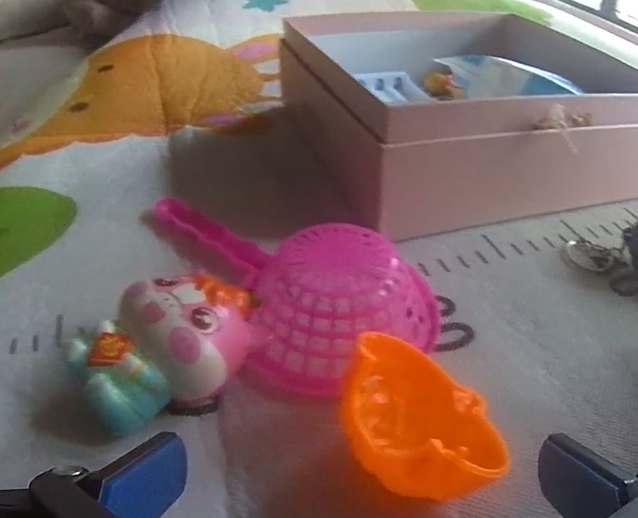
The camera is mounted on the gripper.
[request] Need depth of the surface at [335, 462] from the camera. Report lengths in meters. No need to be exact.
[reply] approximately 0.17 m
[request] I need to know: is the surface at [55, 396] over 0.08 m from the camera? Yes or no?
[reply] yes
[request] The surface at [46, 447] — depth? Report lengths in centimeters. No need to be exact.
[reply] approximately 17 cm
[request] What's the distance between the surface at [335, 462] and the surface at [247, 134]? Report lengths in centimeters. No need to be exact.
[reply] approximately 26 cm
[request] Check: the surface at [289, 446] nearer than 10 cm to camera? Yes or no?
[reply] no
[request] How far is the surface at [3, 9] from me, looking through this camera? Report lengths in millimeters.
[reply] approximately 1052 mm
